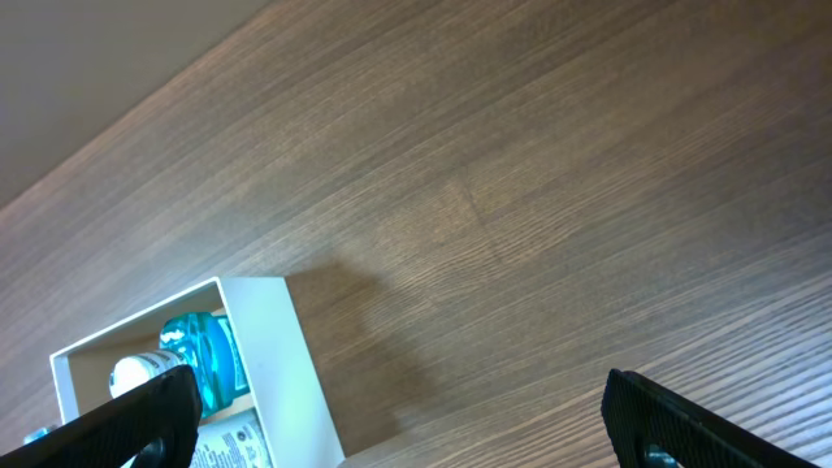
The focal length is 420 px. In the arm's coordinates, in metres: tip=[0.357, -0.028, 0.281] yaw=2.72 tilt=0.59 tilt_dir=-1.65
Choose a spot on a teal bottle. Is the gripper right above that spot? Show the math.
Teal bottle: pixel (195, 336)
Spot straight below the gripper: (486, 312)
Offset right in the image ≈ -0.200 m
Offset up in the image ≈ -0.014 m
Image right, in the arm's axes = (cos(yaw), sin(yaw)) = (cos(2.72), sin(2.72)) = (-0.912, 0.409)
Image up, in the arm's axes = (-sin(yaw), cos(yaw)) = (-0.409, -0.912)
Move = offset right × image right + offset up × image up = -0.200 × (-0.912, 0.409) + (-0.014) × (-0.409, -0.912) = (0.188, -0.069) m
New position = tip + move = (0.357, -0.028) + (0.188, -0.069) = (0.545, -0.097) m
Length of the move = √(0.188² + (-0.069)²) = 0.200 m
Lined up (within 0.02 m)? 0.200 ≥ 0.02, so no
